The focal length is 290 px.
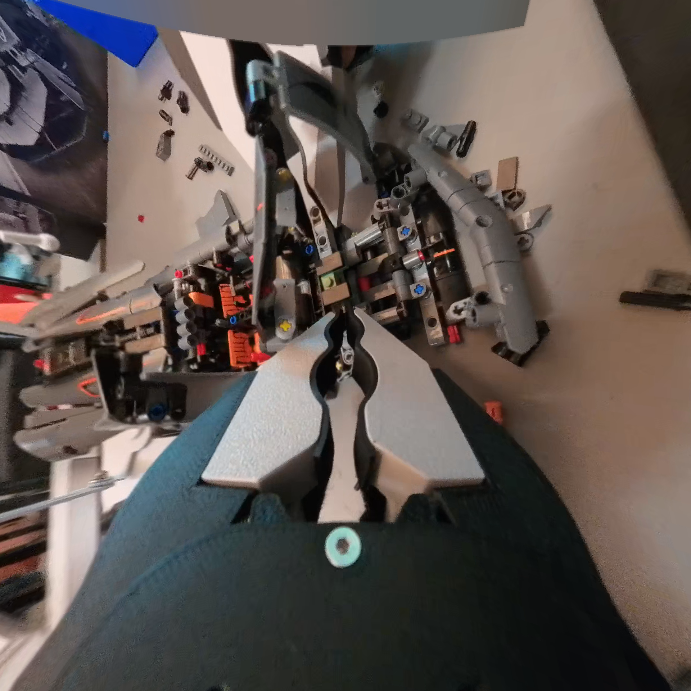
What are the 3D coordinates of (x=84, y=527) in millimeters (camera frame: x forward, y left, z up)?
(356, 321, -223)

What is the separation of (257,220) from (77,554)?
49.7 centimetres

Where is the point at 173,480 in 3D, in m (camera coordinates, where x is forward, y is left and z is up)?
(0.063, 0.037, -0.029)

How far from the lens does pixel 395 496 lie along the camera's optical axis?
0.229 feet

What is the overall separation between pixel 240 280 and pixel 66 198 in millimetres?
365

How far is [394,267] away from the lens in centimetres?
14.9

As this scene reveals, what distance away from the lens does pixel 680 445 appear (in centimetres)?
10.3

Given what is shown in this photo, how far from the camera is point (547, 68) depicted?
13.6 cm

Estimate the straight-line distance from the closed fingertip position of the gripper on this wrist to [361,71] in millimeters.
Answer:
173

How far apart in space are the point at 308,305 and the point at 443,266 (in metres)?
0.07

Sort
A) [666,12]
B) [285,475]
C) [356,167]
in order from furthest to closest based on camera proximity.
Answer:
[356,167], [666,12], [285,475]

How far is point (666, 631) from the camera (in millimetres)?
100

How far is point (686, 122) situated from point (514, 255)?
66 mm

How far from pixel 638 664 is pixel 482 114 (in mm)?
199

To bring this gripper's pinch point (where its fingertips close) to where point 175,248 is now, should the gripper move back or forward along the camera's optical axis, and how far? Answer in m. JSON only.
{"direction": "forward", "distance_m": 0.146}

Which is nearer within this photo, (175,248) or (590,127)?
(590,127)

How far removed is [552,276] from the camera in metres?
0.13

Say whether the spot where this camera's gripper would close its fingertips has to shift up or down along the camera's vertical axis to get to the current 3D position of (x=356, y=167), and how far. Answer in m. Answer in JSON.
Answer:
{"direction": "up", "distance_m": 0.100}

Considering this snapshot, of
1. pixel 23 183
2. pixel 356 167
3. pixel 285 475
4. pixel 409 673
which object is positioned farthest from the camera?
pixel 23 183

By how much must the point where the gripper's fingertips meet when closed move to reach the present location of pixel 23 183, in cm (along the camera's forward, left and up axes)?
(18.3, 37.1, 17.1)

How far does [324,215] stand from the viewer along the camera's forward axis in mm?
154

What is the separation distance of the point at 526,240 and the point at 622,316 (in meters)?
0.05

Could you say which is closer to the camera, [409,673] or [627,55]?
[409,673]

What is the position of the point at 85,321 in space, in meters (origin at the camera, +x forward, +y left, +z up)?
(0.179, 0.161, 0.015)

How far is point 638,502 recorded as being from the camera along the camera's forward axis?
107mm

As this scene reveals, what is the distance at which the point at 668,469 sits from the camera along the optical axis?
0.10 m
